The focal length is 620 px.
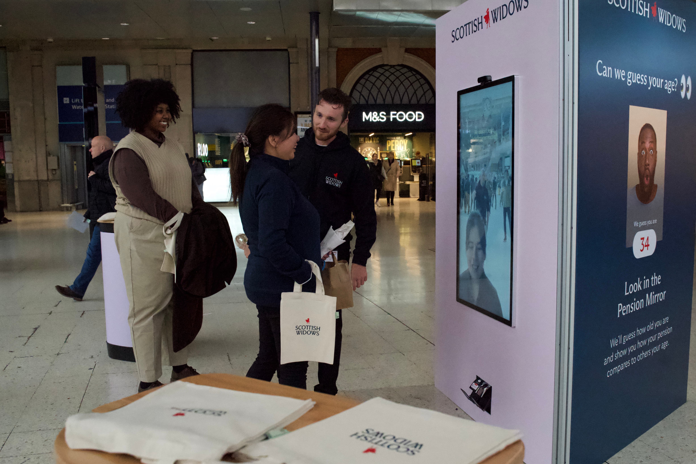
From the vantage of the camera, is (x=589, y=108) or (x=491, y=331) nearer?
(x=589, y=108)

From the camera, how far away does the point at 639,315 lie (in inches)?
106

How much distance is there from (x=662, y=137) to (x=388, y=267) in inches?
210

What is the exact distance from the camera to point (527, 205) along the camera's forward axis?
8.11 feet

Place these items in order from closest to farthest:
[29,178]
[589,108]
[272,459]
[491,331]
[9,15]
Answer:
1. [272,459]
2. [589,108]
3. [491,331]
4. [9,15]
5. [29,178]

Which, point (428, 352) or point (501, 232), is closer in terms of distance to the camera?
point (501, 232)

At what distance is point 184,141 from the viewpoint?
19.9m

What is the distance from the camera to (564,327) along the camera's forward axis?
7.61 ft

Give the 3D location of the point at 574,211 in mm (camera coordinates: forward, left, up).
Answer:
(2274, -842, 74)

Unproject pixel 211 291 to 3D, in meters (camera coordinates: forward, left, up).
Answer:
(3.18, 0.70, -0.30)

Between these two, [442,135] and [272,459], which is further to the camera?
[442,135]

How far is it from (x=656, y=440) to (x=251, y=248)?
2.01m

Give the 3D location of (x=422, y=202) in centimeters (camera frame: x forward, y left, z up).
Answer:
(2292, -276, 110)

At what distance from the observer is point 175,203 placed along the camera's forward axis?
3.25 meters

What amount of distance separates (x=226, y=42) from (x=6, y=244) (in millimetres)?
10927

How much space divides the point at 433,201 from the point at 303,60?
7008 millimetres

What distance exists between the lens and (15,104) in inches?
788

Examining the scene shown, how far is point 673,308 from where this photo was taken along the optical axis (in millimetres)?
2971

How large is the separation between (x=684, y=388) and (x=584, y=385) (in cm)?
115

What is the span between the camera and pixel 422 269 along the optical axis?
25.2ft

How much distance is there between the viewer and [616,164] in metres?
2.46

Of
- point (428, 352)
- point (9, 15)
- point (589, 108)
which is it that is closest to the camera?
point (589, 108)

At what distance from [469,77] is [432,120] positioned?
17.1 metres
